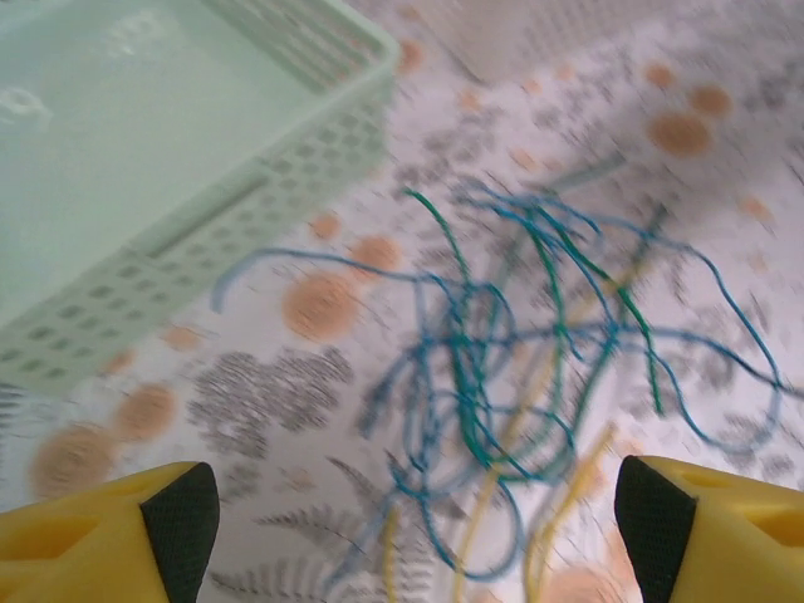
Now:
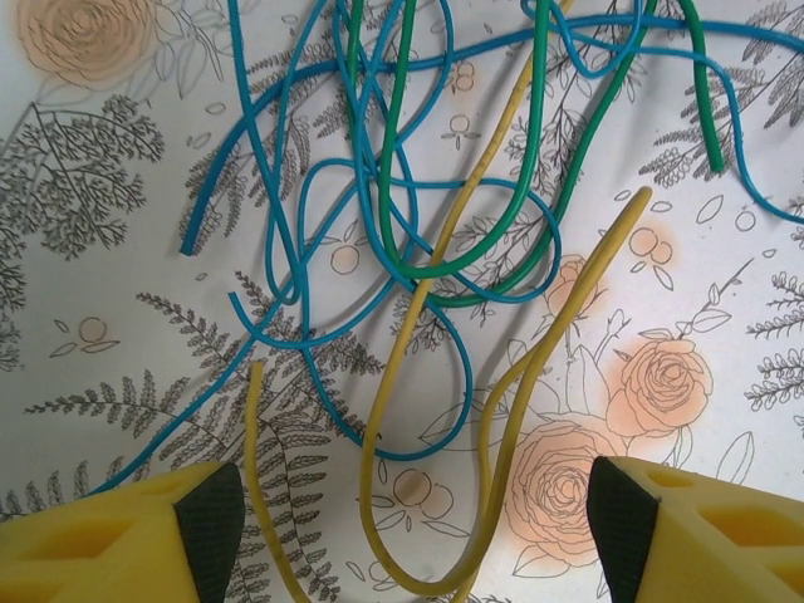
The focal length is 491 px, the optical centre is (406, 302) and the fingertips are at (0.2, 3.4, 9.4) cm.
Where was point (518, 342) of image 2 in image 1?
[549, 508]
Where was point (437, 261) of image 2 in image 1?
[503, 454]
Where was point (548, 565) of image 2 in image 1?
out of view
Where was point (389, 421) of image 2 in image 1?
[470, 553]
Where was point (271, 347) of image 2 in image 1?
[404, 499]
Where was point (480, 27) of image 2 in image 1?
[528, 322]
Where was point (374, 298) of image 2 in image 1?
[465, 474]
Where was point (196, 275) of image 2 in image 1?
[363, 450]
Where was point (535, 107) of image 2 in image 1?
[560, 369]
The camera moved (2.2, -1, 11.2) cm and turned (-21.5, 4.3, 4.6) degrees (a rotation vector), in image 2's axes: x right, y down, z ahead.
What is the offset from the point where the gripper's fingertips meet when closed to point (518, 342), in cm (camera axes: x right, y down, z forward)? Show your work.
Match in image 1: (549, 508)
Lens distortion: too large to triangulate
Depth ≈ 14.0 cm
Right of the camera = (x - centre x) · depth / focal length = (518 - 406) · 14.0 / 491 = 3.2 cm
Down from the camera = (y - centre y) · depth / focal length = (342 - 302) · 14.0 / 491 = 1.1 cm
Offset = (right, down, depth) - fingertips = (3.2, 1.1, 14.0) - (0.2, 3.4, 9.4) = (3.0, -2.3, 4.6) cm
If I closed now, would that point be between the fingertips? no
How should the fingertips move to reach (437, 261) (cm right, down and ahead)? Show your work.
Match in image 1: (503, 454)
Lens distortion: small
Without the rotation = (503, 454) rotated by (21.5, -4.3, -4.6) degrees = (466, 258)
Disparity in x = 466 - 437 = 29 px
Pixels from centre = 466 - 406 = 60 px
Depth = (focal length · move right - pixels from centre · move ahead) / disparity = (491 · 2.2 - 60 · 11.2) / 29 = (1080.2 - 672) / 29 = 408.2 / 29 = 14.1 cm
Right of the camera = (x - centre x) · depth / focal length = (437 - 406) · 14.1 / 491 = 0.9 cm
Down from the camera = (y - centre y) · depth / focal length = (261 - 302) · 14.1 / 491 = -1.2 cm
Offset = (right, down, depth) - fingertips = (0.9, -1.2, 14.1) - (0.2, 3.4, 9.4) = (0.7, -4.6, 4.7) cm
If I closed now, would that point be between the fingertips? no
